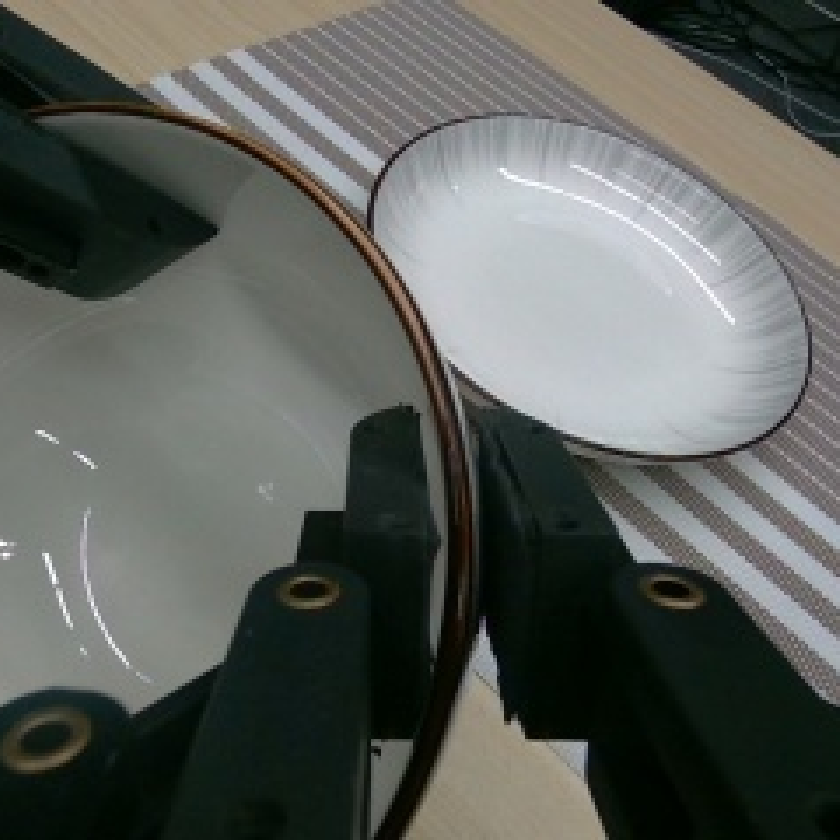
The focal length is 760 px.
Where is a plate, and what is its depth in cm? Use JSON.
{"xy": [600, 288], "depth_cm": 32.7}
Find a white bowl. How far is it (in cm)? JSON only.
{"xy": [1, 470], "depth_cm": 14.1}
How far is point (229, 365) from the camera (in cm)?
12.6
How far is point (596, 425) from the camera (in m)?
0.28
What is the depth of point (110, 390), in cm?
13.6
